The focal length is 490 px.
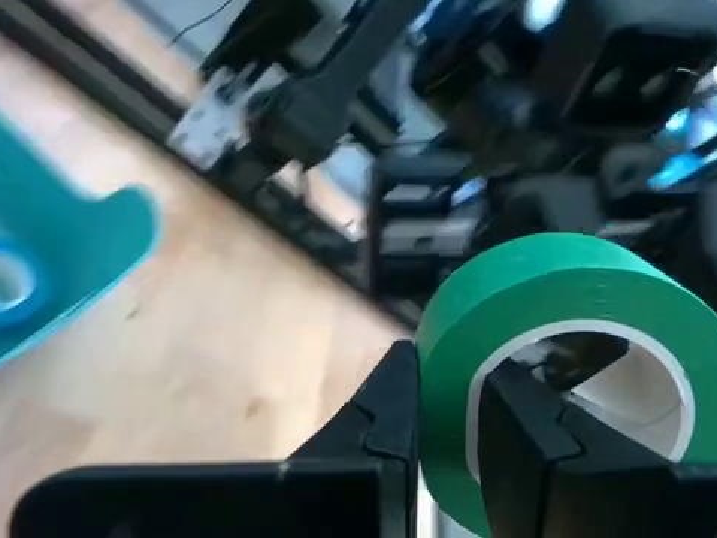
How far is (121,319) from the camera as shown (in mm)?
405

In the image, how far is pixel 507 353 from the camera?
9.0 centimetres

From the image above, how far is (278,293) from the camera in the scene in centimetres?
55.2

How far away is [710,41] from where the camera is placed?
161 millimetres

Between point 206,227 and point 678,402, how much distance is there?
0.494 m

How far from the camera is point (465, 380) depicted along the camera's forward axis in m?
0.090

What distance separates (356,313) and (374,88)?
37.6cm

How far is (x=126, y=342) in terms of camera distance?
15.67 inches

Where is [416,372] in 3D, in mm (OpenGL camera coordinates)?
(11, -19, -88)

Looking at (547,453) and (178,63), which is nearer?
(547,453)

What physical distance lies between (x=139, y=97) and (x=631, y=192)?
520 mm

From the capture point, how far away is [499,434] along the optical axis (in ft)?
0.254

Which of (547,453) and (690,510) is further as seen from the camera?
(547,453)

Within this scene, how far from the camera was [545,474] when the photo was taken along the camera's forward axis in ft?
0.194

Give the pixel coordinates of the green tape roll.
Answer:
(586, 374)

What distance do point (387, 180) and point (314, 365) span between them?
1.315ft

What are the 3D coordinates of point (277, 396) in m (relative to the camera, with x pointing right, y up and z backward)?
(-0.078, -0.124, -0.476)

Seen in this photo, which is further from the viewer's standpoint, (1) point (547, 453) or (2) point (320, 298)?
(2) point (320, 298)
